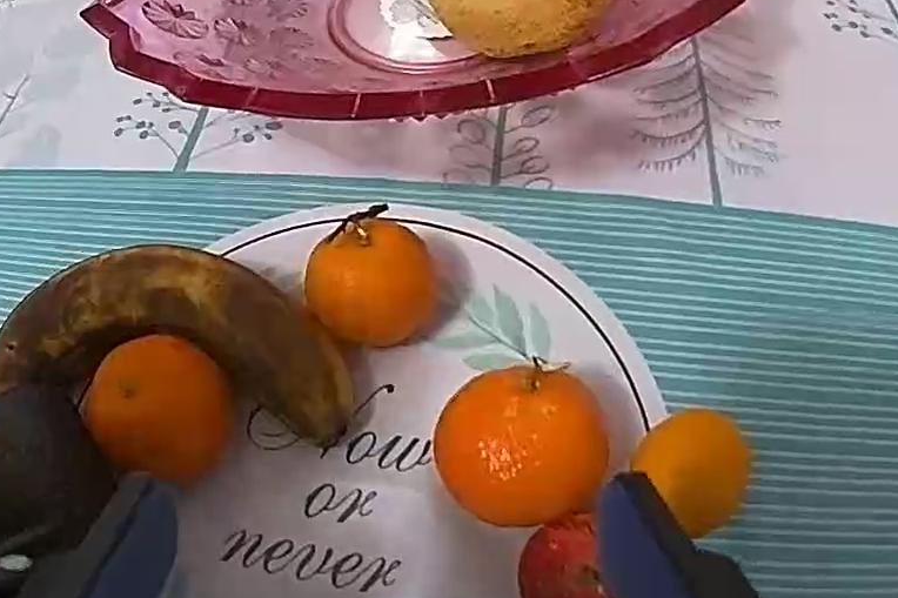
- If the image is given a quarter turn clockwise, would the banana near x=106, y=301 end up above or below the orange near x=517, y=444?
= above
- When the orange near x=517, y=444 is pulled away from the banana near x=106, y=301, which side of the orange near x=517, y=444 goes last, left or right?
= left
